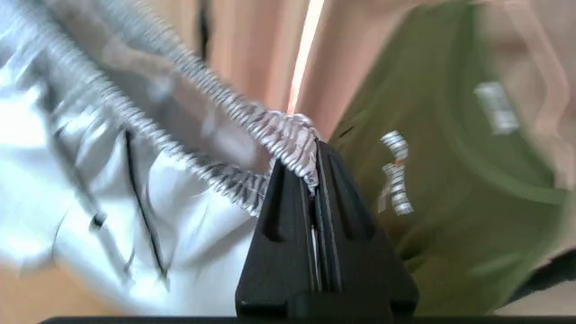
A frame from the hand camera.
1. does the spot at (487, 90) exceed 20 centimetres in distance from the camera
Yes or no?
Yes
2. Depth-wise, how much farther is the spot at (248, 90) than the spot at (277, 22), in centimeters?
19.6 centimetres
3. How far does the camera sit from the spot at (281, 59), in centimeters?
70.0 centimetres
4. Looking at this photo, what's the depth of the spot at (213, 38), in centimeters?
81.0 centimetres
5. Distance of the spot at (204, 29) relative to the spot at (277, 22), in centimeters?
26.8 centimetres
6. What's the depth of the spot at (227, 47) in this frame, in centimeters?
81.6 centimetres
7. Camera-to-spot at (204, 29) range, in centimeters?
78.9 centimetres
